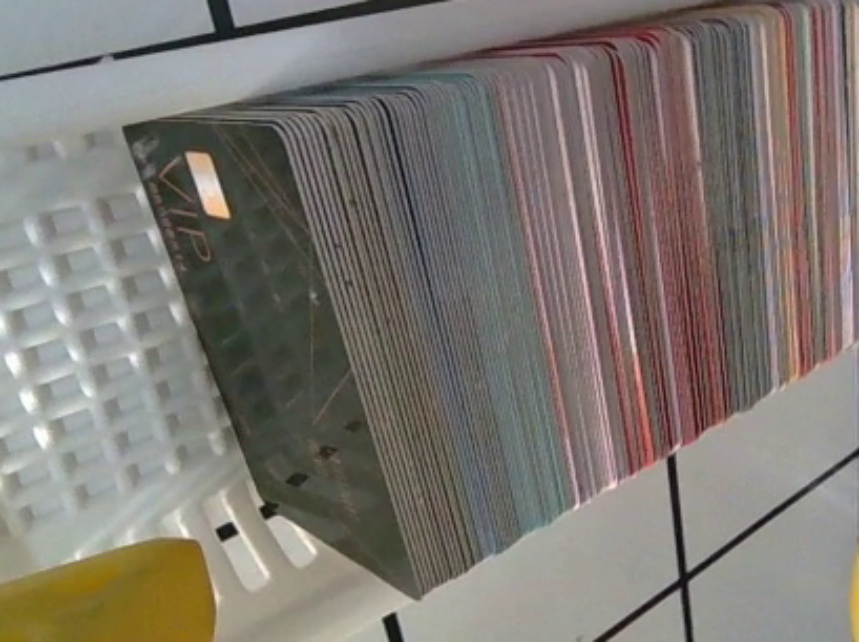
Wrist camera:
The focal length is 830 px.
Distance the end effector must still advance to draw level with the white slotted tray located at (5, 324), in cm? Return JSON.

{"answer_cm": 5.8}

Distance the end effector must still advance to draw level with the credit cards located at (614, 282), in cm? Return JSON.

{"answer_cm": 6.5}

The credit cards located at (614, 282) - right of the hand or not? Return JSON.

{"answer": true}

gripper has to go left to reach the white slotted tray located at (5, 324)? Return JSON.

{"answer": true}

